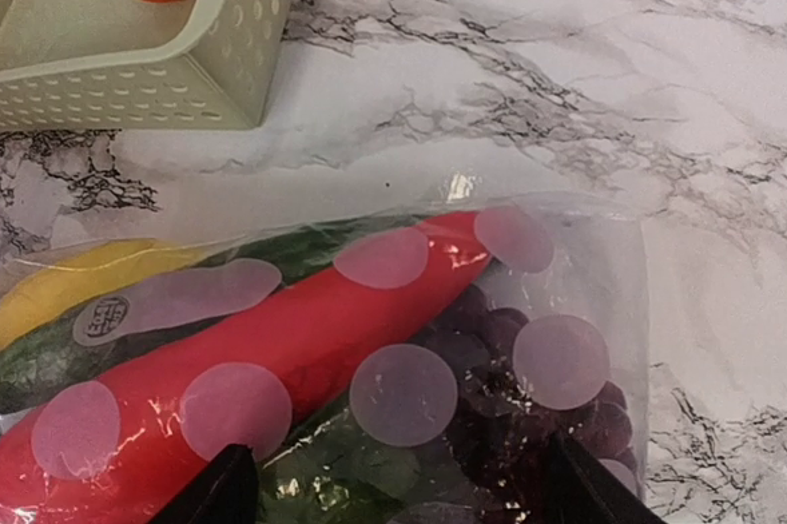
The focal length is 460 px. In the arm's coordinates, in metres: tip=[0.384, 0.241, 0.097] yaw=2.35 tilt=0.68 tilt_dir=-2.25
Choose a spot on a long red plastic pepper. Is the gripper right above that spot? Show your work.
Long red plastic pepper: at (92, 464)
Spot straight below the gripper: (401, 459)
Gap right in the image ≈ -0.076 m
Gap up in the image ≈ -0.007 m
Image right, in the arm's axes = (cos(yaw), sin(yaw)) = (cos(2.35), sin(2.35)) = (-0.703, 0.711)
Image up, in the arm's axes = (-sin(yaw), cos(yaw)) = (-0.711, -0.703)
Move = gap right × image right + gap up × image up = -0.076 × (-0.703, 0.711) + (-0.007) × (-0.711, -0.703) = (0.058, -0.049) m
Goal = tip + move = (0.384, 0.241) + (0.058, -0.049) = (0.442, 0.192) m
Distance to move = √(0.058² + (-0.049)²) = 0.076 m
Lined up (within 0.02 m)? 0.076 ≥ 0.02, so no
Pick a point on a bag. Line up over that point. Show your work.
Bag: at (394, 358)
Spot straight below the gripper: (401, 459)
Gap right in the image ≈ -0.002 m
Gap up in the image ≈ 0.024 m
Image right, in the arm's axes = (cos(yaw), sin(yaw)) = (cos(2.35), sin(2.35)) = (-0.703, 0.711)
Image up, in the arm's axes = (-sin(yaw), cos(yaw)) = (-0.711, -0.703)
Move = gap right × image right + gap up × image up = -0.002 × (-0.703, 0.711) + 0.024 × (-0.711, -0.703) = (-0.016, -0.018) m
Goal = tip + move = (0.384, 0.241) + (-0.016, -0.018) = (0.368, 0.223) m
Distance to move = √((-0.016)² + (-0.018)²) = 0.024 m
Lined up before the move (within 0.02 m)? 0.024 ≥ 0.02, so no
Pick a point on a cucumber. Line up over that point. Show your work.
Cucumber: at (44, 361)
Spot straight below the gripper: (401, 459)
Gap right in the image ≈ -0.119 m
Gap up in the image ≈ 0.015 m
Image right, in the arm's axes = (cos(yaw), sin(yaw)) = (cos(2.35), sin(2.35)) = (-0.703, 0.711)
Image up, in the arm's axes = (-sin(yaw), cos(yaw)) = (-0.711, -0.703)
Move = gap right × image right + gap up × image up = -0.119 × (-0.703, 0.711) + 0.015 × (-0.711, -0.703) = (0.073, -0.095) m
Goal = tip + move = (0.384, 0.241) + (0.073, -0.095) = (0.457, 0.146) m
Distance to move = √(0.073² + (-0.095)²) = 0.120 m
Lined up before the move (within 0.02 m)? 0.120 ≥ 0.02, so no
